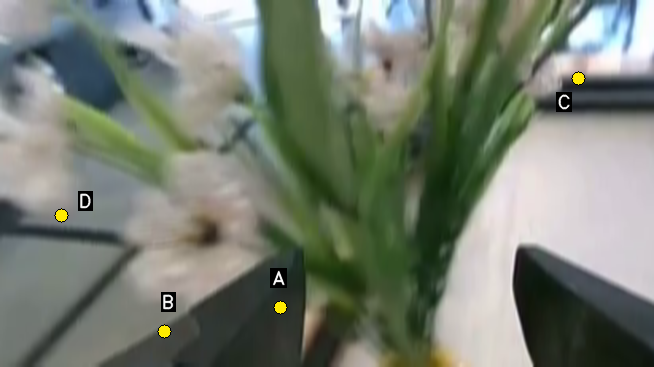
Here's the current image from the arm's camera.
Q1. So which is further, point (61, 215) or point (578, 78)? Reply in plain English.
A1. Of the two, point (61, 215) and point (578, 78), the farther is point (61, 215).

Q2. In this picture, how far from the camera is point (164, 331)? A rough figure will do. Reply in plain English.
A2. Relative to the camera, point (164, 331) sits at a depth of 0.07m.

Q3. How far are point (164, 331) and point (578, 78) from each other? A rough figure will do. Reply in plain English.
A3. Taking depth into account, point (164, 331) and point (578, 78) are 0.72m apart.

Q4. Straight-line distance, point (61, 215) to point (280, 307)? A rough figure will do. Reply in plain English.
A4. Measured in 3D, the distance from point (61, 215) to point (280, 307) is 2.49m.

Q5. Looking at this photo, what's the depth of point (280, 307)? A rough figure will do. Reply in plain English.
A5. From the viewpoint of this photo, point (280, 307) is 0.09m away.

